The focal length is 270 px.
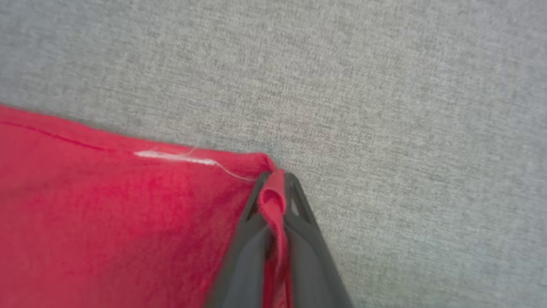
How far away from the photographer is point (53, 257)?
8.9 centimetres

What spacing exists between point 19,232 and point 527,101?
0.655ft

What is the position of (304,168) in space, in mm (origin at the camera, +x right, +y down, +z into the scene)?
(11, 6, 101)

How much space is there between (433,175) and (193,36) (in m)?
0.106

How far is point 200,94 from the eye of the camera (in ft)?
0.329

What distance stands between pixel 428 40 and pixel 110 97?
0.411 ft

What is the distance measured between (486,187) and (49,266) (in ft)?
0.534

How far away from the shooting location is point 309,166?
101 millimetres

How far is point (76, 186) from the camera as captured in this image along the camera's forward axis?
0.092 meters

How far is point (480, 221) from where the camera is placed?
0.104 metres

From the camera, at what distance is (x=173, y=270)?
3.62 inches

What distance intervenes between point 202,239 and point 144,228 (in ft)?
0.067

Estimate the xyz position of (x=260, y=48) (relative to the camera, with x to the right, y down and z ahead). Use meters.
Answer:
(-0.005, -0.040, 0.103)

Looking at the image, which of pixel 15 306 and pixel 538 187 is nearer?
pixel 15 306

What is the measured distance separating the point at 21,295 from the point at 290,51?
5.11 inches

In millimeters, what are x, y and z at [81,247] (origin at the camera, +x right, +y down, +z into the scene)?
(-66, 32, 90)

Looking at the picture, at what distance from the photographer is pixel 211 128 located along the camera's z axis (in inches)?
3.93

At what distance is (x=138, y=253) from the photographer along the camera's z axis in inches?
3.61

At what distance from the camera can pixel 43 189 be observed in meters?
0.091
